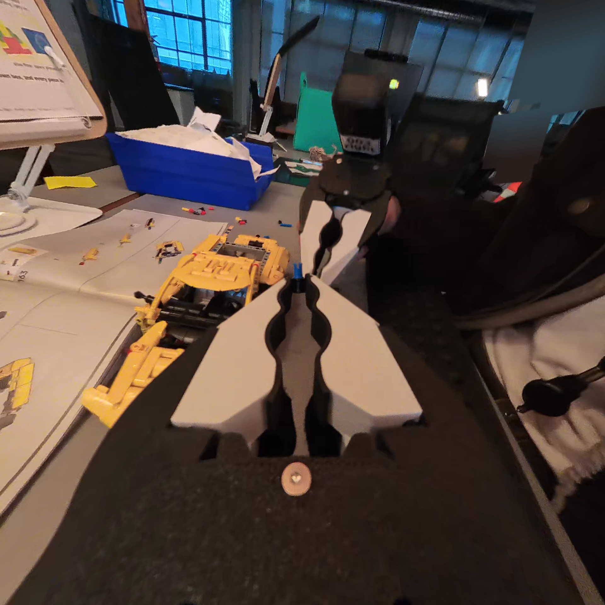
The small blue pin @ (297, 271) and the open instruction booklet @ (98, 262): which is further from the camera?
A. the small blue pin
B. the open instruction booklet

B.

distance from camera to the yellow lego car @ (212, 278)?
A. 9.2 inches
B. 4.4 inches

A.

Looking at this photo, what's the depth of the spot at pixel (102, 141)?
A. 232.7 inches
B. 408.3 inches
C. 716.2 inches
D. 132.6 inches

D.

